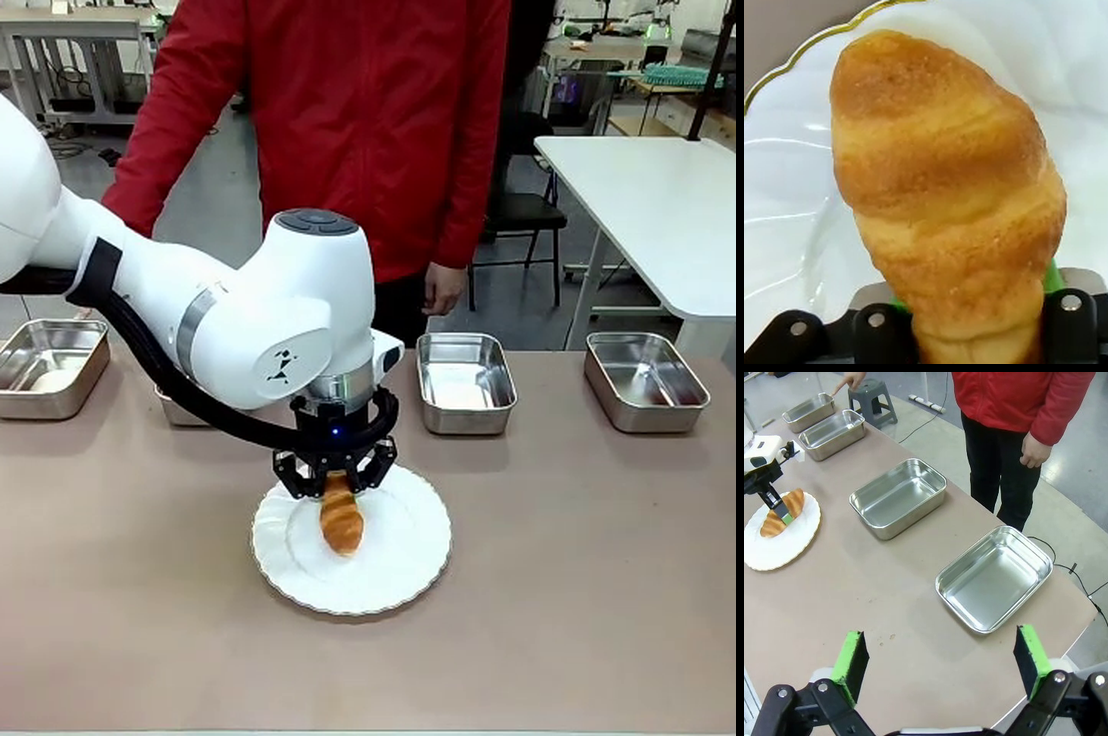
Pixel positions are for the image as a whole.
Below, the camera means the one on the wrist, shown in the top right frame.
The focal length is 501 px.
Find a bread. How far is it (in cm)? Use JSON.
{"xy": [950, 199], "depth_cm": 10.4}
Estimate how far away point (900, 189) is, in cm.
10.3
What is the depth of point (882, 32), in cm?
10.9
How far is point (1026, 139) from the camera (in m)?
0.109
